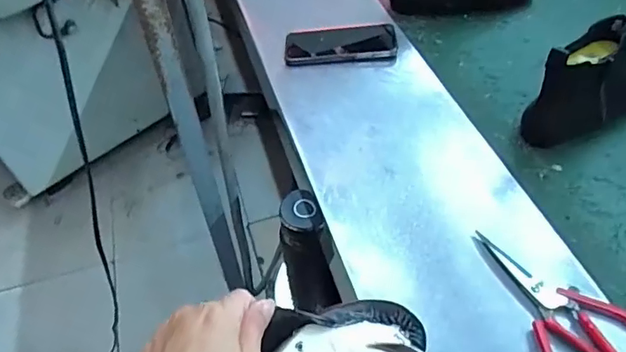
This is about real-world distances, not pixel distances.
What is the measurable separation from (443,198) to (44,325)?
132.3cm

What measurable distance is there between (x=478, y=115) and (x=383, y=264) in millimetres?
298

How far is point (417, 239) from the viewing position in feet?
1.83

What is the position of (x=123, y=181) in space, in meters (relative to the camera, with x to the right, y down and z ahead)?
(-0.614, 0.017, 1.644)

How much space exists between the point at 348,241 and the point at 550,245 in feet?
0.70

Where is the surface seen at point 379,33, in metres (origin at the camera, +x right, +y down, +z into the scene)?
(0.105, -0.224, 0.800)

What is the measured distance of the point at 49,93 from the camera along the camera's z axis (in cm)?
143.2

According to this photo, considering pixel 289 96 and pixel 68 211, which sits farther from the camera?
pixel 68 211

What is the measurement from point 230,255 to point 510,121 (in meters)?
0.48

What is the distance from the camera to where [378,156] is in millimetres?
643

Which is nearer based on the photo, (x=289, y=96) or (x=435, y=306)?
(x=435, y=306)

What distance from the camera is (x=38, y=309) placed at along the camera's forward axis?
4.737 feet

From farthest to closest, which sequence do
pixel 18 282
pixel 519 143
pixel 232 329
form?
pixel 18 282 → pixel 519 143 → pixel 232 329

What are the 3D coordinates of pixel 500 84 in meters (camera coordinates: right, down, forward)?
(0.284, -0.138, 0.767)

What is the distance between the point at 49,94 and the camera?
1.43 metres

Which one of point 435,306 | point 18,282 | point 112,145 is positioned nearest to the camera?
point 435,306

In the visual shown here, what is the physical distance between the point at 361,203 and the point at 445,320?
163 mm

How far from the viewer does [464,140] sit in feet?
2.15

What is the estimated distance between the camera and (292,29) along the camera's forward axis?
822 millimetres

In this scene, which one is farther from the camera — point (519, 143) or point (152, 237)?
point (152, 237)

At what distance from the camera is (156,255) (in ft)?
5.33

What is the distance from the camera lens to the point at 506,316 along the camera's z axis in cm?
49.2

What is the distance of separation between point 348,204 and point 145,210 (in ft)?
3.91
